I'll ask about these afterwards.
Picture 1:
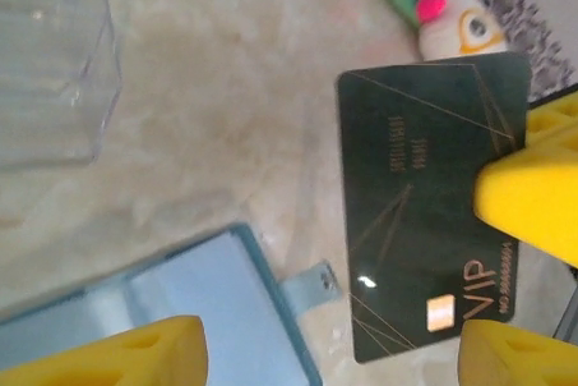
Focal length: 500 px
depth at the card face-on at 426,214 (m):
0.136
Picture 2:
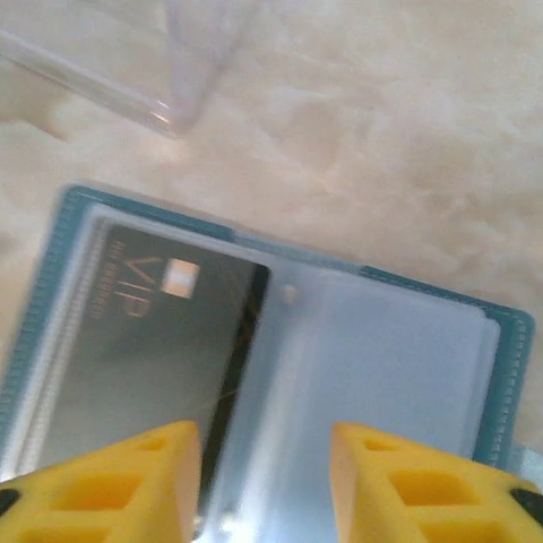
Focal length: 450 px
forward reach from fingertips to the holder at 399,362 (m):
0.049
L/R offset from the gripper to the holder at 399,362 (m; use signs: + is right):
0.044
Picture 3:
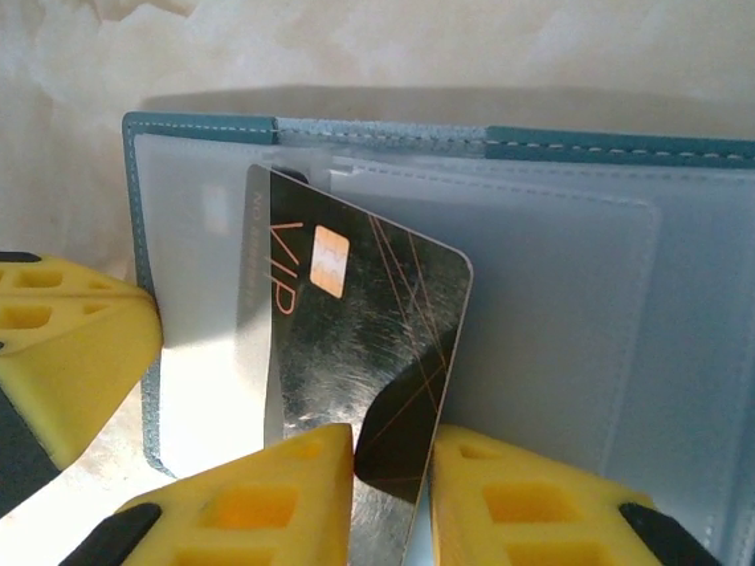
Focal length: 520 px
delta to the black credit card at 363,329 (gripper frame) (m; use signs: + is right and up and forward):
[-0.005, 0.018, 0.012]
